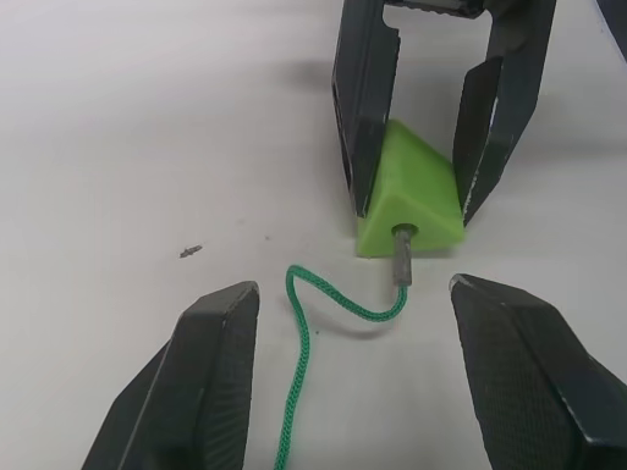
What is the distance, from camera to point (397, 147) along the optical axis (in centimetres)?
14.2

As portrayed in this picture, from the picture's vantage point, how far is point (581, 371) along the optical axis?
6.3 centimetres

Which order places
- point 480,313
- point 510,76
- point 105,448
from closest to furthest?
point 105,448 < point 480,313 < point 510,76

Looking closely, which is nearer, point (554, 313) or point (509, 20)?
point (554, 313)

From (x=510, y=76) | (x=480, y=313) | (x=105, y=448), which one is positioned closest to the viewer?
(x=105, y=448)

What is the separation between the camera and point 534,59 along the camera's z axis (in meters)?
0.126

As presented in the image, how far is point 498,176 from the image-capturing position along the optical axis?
134mm

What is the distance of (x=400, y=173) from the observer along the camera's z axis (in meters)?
0.137

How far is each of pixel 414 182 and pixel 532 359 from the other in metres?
0.079

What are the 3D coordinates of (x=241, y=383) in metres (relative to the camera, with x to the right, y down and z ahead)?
(-0.012, 0.025, 0.078)

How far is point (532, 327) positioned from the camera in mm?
70

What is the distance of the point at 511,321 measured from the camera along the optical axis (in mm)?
74

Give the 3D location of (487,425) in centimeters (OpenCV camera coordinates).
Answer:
(3.0, 3.3, 8.1)

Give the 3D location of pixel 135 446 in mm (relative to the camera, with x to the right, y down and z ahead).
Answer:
(-22, 26, 58)

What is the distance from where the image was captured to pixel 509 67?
12.8 cm

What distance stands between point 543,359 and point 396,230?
8.0cm

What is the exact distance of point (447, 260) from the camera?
0.501ft

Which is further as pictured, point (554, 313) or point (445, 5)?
point (445, 5)

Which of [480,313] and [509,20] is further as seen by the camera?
[509,20]

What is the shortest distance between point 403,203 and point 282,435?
0.071m

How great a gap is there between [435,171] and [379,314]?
46mm

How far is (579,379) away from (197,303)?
5.8cm
